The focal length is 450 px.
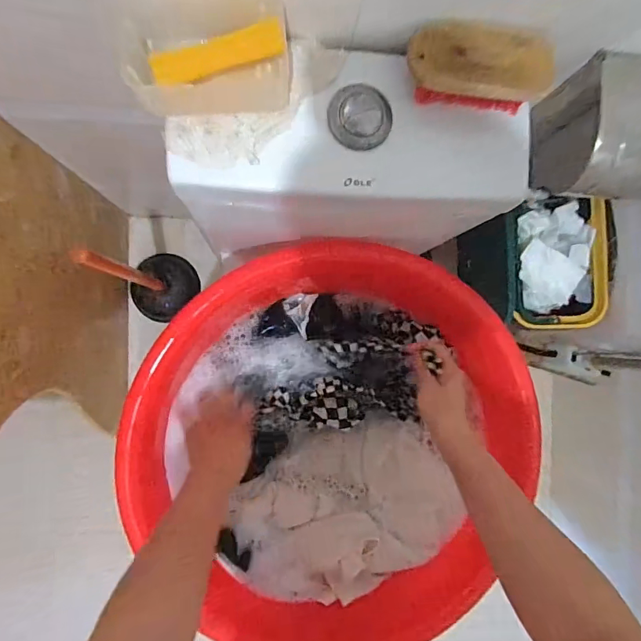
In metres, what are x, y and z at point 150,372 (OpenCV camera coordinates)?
(-0.199, 0.062, 0.525)

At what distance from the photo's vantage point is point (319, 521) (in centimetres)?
61.8

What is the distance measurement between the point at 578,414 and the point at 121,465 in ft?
3.556

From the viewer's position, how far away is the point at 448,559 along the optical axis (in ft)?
2.039

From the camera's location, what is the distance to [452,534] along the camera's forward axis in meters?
0.629

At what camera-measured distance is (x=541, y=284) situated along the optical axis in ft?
2.299

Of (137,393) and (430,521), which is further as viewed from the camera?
(430,521)

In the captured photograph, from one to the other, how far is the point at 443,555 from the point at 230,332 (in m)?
0.434

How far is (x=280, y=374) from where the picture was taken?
62.2 cm

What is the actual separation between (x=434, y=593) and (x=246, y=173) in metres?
0.595

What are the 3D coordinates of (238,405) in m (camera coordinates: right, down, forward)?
(-0.106, 0.111, 0.577)

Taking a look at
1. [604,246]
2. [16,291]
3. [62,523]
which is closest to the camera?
[16,291]

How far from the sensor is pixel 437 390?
0.501 meters

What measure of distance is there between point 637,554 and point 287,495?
37.66 inches

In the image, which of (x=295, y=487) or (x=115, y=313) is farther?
(x=115, y=313)

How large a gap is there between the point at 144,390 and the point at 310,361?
0.224 meters

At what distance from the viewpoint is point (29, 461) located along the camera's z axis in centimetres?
139.5

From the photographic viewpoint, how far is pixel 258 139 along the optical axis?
0.395 metres

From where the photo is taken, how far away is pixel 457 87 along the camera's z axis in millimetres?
393

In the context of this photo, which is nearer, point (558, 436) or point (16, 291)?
point (16, 291)

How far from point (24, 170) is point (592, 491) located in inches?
54.34

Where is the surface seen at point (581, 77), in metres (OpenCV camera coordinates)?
(0.264, -0.244, 0.454)

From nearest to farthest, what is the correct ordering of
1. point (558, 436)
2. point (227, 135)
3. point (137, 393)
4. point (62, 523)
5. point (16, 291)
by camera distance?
point (227, 135) → point (137, 393) → point (16, 291) → point (558, 436) → point (62, 523)
